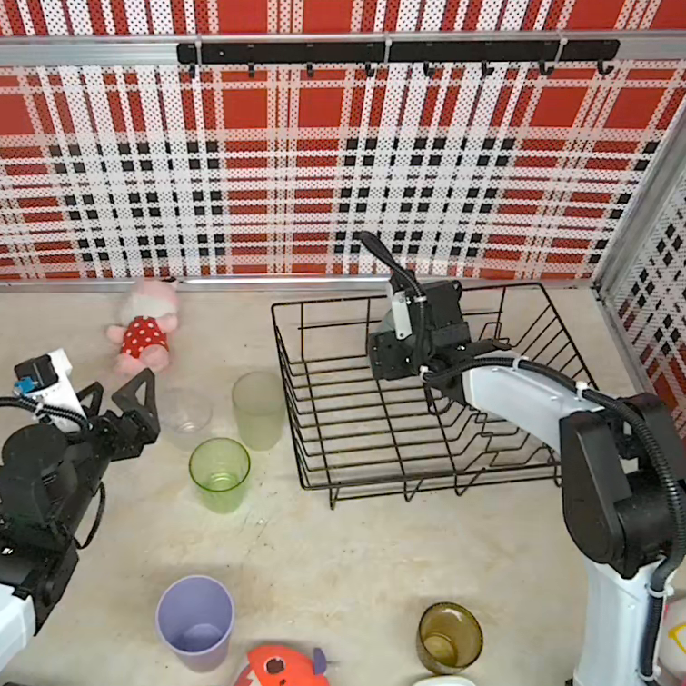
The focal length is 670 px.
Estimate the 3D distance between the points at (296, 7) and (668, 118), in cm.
60.2
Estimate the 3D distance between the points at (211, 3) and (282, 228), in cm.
42.1
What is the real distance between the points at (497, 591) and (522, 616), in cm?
4.1
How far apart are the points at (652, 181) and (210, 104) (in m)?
0.72
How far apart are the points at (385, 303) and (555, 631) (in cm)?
47.8
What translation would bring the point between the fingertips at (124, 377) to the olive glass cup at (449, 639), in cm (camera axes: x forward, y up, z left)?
5.1, -33.0, -39.6
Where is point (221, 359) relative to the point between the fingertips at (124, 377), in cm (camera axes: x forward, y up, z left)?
34.7, 1.5, -9.2
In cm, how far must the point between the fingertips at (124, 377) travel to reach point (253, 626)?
36.2
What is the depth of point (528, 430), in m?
0.65
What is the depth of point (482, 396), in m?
0.71
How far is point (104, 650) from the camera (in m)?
0.83
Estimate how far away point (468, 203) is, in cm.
117.3
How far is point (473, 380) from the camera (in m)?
0.72
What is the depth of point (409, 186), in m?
1.15
